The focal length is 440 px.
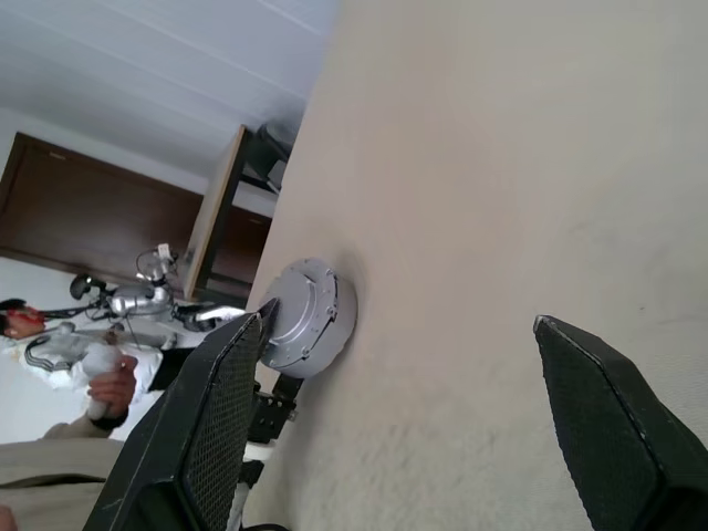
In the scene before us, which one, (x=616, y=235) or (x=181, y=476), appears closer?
(x=181, y=476)

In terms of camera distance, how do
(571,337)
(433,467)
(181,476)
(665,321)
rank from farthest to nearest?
(433,467)
(665,321)
(571,337)
(181,476)

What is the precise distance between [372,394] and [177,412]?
0.214 meters

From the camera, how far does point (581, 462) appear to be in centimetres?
8.1

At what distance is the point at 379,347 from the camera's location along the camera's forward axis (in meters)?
0.278

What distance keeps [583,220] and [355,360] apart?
0.181 meters

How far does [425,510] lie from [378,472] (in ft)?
0.153

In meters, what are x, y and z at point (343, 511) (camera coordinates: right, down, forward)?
(-0.004, 0.151, 0.262)

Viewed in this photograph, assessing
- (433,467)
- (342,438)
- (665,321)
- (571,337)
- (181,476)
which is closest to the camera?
(181,476)

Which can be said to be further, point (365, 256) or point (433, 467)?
point (365, 256)

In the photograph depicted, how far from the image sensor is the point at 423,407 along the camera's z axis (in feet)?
0.736

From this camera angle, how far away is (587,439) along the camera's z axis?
0.079 m

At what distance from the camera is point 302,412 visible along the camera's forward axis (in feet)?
1.142

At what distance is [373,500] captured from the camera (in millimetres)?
240

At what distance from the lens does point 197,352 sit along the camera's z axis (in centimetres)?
8.4

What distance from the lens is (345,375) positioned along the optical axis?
30.4 cm

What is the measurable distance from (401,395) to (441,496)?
0.200 ft

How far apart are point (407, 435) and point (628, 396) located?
17.2 cm

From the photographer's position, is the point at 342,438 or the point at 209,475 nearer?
the point at 209,475

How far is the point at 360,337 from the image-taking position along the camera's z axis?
30.1cm

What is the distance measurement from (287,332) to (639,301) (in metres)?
0.234

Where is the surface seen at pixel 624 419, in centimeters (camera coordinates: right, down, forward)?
(4.5, 2.6, 7.1)

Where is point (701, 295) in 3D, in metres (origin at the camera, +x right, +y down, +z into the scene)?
(0.100, 0.009, 0.122)
